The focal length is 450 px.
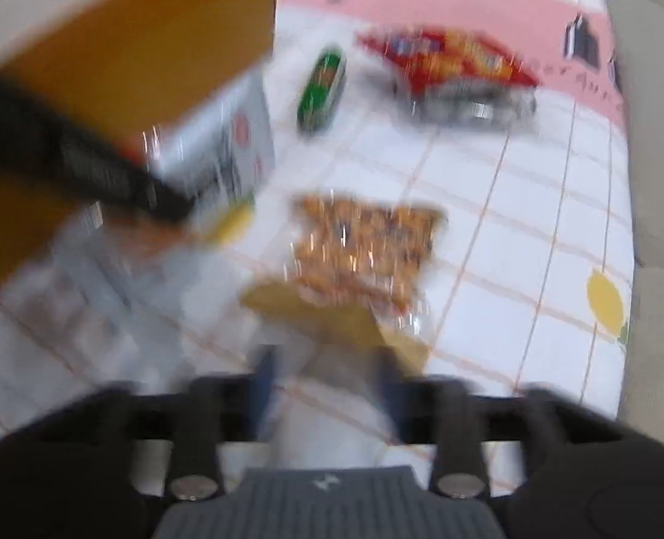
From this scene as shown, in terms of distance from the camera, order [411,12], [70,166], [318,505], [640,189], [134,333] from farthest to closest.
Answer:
1. [411,12]
2. [640,189]
3. [134,333]
4. [70,166]
5. [318,505]

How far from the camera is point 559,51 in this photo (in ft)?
1.261

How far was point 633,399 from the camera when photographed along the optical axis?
0.693 ft

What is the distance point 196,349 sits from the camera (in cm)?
20.8

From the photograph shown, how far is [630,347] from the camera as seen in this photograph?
230mm

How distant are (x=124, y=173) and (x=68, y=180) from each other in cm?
2.1

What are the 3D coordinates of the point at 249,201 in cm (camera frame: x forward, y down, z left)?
(25.6, -3.9, 4.7)

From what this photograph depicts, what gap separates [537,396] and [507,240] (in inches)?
7.21

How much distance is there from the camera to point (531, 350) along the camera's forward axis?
21.7cm

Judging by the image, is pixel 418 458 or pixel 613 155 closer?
pixel 418 458

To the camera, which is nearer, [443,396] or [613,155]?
[443,396]

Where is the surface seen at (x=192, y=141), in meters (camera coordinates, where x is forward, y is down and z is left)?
(0.192, -0.057, 0.063)

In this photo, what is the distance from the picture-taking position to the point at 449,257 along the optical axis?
0.245 m

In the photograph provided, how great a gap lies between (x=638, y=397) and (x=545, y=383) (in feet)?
0.234

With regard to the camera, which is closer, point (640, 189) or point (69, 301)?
point (69, 301)

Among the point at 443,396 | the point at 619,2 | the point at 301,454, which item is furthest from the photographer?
the point at 619,2

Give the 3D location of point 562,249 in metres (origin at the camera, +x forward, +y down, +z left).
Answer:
(0.252, -0.011, -0.140)

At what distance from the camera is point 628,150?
321mm

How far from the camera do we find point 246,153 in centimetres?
23.3

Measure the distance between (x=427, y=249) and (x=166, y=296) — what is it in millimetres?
138

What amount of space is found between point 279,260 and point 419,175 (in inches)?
4.13

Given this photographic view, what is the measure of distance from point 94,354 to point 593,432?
211mm

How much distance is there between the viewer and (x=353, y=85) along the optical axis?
0.322 m
